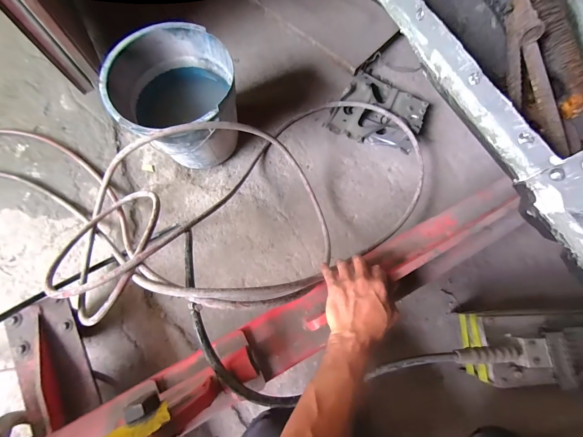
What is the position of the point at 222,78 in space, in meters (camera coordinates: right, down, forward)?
(-0.175, -0.353, 0.662)

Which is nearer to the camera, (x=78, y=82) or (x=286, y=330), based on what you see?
(x=286, y=330)

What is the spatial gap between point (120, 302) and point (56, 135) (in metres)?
0.547

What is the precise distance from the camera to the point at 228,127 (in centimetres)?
52.4

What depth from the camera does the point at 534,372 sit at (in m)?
0.500

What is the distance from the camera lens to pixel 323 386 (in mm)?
318

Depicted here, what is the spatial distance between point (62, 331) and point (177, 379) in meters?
0.283

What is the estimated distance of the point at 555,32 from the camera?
25.2 cm

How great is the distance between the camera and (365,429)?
58.1 cm

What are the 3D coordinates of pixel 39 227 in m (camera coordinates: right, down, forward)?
(-0.653, 0.024, 0.683)

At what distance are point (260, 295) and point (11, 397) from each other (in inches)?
26.82

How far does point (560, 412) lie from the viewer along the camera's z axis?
2.049 ft

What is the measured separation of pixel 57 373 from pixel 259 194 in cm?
54.9

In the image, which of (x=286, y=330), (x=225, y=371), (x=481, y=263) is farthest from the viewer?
(x=481, y=263)

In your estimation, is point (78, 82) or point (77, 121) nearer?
point (78, 82)

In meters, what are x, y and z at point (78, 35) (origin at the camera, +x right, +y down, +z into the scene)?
(-0.548, -0.472, 0.676)

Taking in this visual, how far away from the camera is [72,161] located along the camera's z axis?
0.748m

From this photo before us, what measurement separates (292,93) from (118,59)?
0.474 m

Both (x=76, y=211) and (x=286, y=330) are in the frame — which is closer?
(x=286, y=330)

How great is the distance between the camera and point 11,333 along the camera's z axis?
51.5cm

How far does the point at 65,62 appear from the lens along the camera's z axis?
658 mm

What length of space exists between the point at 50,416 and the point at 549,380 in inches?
35.09

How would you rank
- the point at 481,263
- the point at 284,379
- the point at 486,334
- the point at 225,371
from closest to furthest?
the point at 225,371, the point at 486,334, the point at 284,379, the point at 481,263
